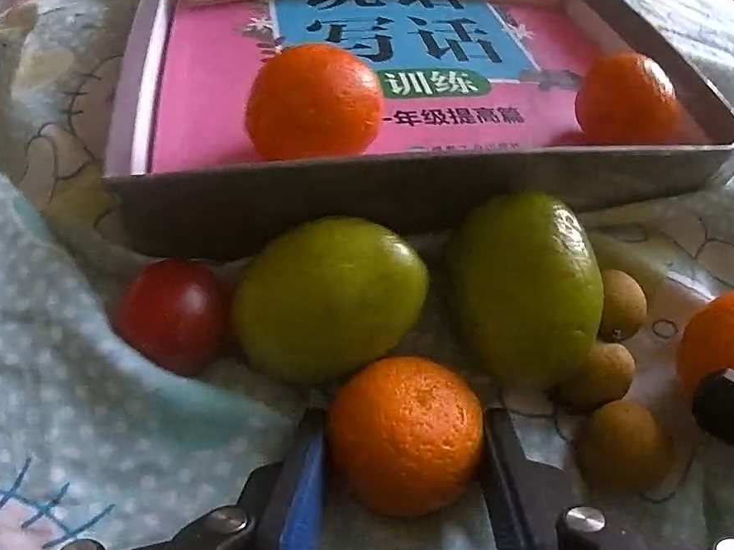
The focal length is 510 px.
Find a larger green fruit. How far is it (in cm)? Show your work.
Pixel: (526, 286)
Edges: (518, 193), (534, 389)
Size in the image = √((534 - 518)² + (389 - 193)²) = 197 px
True size ≈ 5.3 cm
Distance = focal length · true size / size in the image = 510 · 5.3 / 197 = 13.7 cm
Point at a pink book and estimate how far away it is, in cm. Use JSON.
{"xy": [216, 103], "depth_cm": 16.7}
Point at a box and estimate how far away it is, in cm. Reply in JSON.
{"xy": [415, 202], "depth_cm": 13.7}
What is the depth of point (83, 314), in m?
0.105
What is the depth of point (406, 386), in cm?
11.0
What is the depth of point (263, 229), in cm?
13.1
